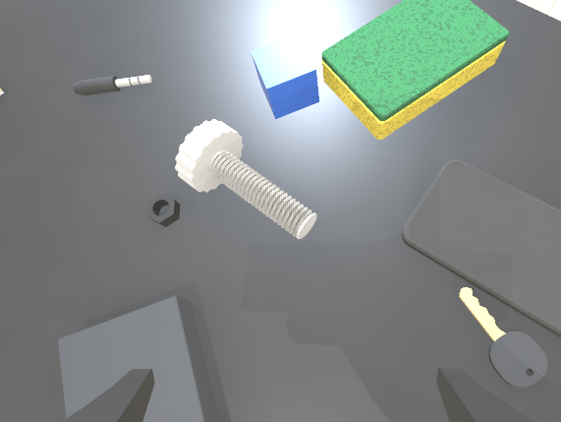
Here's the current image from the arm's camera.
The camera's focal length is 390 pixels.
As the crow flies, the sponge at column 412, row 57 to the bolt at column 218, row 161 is 14.8 cm.
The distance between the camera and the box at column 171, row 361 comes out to 22.3 cm.
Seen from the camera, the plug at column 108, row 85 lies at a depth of 32.5 cm.
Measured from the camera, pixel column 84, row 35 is 36.5 cm away.
